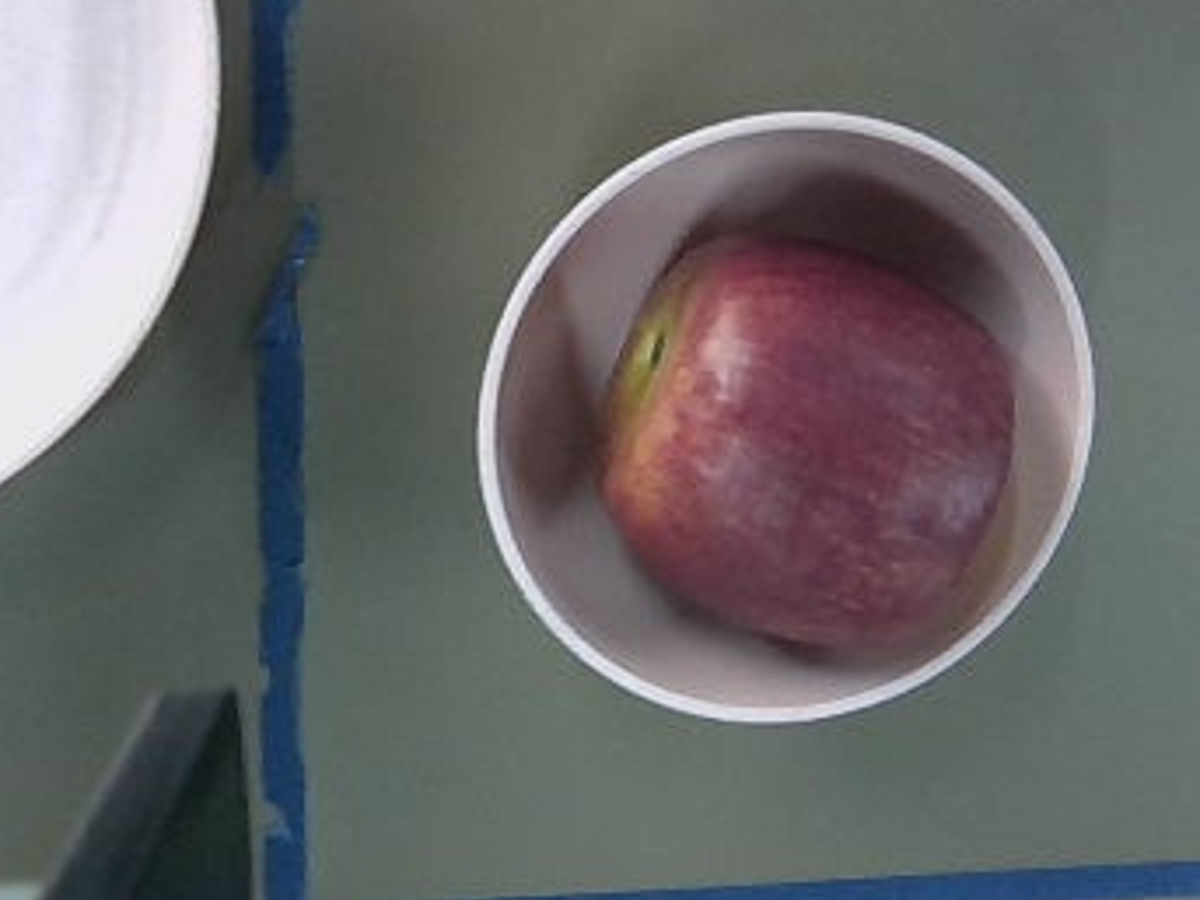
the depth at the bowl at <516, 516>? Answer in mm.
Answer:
310 mm.
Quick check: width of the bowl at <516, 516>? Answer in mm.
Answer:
120 mm.
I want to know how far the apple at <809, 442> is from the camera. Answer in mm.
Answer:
293 mm.
